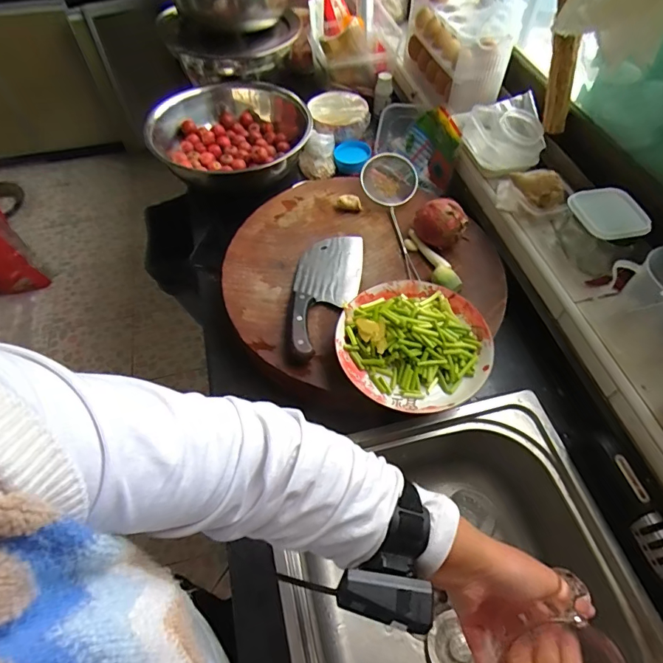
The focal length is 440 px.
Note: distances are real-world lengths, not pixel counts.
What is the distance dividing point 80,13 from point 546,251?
1645 millimetres

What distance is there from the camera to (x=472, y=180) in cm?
74.1

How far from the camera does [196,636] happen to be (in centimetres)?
26.7

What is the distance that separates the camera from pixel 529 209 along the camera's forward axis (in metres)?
0.68

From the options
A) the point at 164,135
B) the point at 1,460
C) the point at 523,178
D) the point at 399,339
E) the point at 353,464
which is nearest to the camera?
the point at 1,460

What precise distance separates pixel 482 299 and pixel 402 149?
401 mm

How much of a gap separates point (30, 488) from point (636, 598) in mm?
574

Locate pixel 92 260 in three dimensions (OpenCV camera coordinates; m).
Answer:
(-0.938, -0.280, 1.741)

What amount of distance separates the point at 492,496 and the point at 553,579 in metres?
0.31

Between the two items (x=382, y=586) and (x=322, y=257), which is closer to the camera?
(x=382, y=586)

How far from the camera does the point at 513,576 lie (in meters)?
0.36

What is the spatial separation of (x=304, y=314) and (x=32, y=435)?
1.438 ft

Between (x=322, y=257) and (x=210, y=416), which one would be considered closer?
(x=210, y=416)

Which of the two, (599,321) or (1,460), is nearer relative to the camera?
(1,460)

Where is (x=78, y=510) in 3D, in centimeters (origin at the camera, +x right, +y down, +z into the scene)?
(-12.0, 8.5, 20.9)

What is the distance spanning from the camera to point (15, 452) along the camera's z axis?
0.18 metres

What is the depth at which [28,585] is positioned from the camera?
6.92 inches

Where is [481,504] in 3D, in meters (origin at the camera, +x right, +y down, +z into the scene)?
(0.210, 0.242, 0.620)

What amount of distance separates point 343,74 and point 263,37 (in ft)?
0.60

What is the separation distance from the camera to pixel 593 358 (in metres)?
0.57

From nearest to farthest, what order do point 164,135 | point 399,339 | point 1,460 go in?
point 1,460 < point 399,339 < point 164,135

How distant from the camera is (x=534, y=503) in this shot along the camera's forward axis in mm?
650

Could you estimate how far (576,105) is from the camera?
2.380 feet
